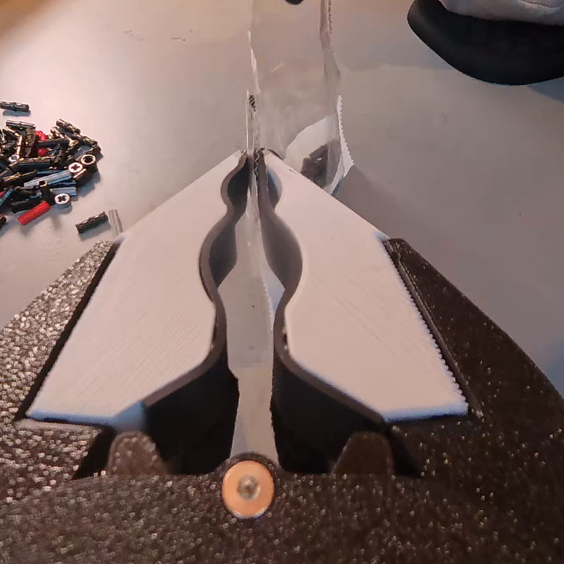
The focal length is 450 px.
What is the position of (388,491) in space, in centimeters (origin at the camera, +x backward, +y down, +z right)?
(-5.8, 2.3, 1.2)

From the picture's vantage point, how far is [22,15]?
310 millimetres

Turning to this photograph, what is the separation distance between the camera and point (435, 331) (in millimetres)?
81

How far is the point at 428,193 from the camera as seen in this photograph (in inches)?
10.37

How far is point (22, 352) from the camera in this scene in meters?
0.074

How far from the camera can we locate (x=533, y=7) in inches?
12.32

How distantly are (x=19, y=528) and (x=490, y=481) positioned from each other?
0.182ft

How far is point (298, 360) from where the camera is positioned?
7.5 centimetres

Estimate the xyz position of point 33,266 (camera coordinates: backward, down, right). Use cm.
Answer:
(-21.3, -1.0, -12.0)

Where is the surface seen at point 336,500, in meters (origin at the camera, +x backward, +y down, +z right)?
(-0.057, 0.024, 0.006)

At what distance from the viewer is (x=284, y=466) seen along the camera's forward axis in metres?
0.186

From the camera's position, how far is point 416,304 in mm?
85

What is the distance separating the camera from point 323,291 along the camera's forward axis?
0.087m
